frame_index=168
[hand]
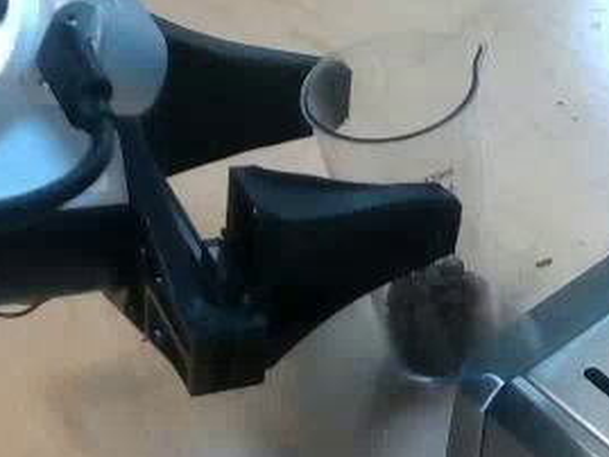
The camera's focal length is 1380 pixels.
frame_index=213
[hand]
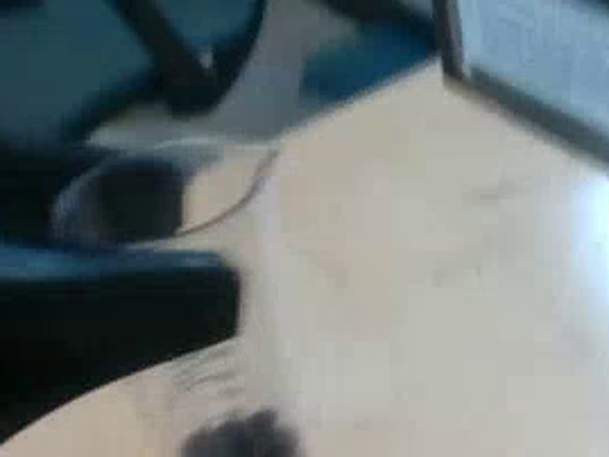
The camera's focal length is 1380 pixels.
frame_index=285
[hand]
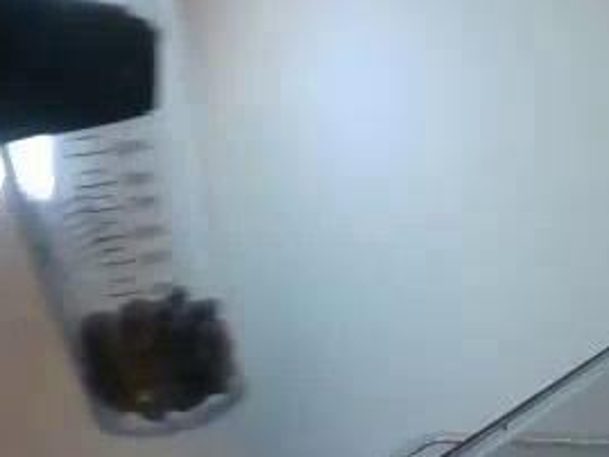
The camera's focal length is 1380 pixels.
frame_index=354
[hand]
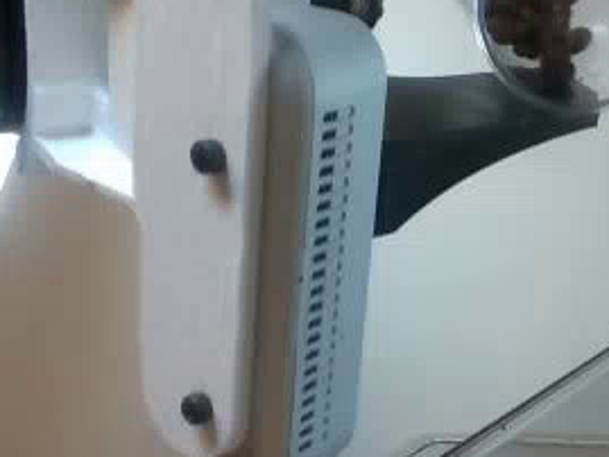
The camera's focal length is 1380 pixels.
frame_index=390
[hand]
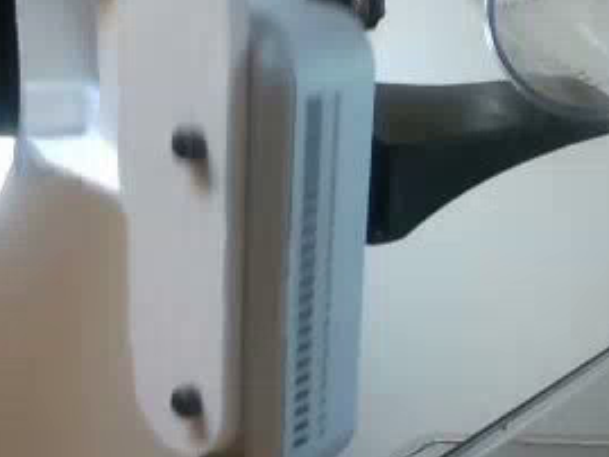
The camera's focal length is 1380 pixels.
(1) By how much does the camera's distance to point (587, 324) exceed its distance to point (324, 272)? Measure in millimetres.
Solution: 995
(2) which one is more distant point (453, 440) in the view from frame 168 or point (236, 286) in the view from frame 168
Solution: point (453, 440) in the view from frame 168
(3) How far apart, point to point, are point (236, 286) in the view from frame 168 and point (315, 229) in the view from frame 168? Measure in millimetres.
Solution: 25
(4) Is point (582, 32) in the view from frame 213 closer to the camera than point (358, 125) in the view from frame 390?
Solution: no
